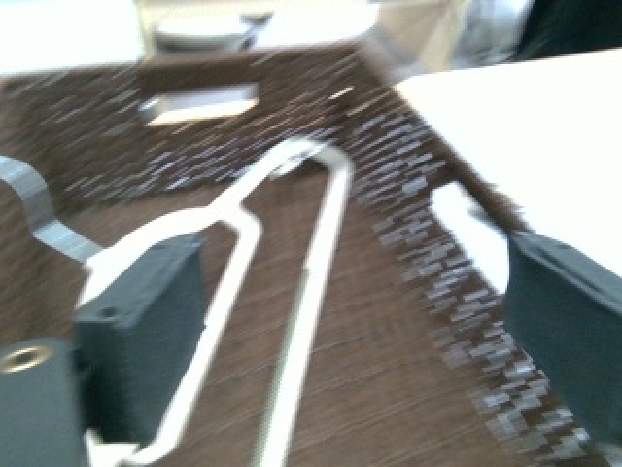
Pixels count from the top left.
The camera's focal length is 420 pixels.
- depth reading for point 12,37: 1.13 m
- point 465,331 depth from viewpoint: 0.26 m
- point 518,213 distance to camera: 0.21 m
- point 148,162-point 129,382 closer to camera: point 129,382
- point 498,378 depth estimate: 0.24 m
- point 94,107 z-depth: 0.30 m
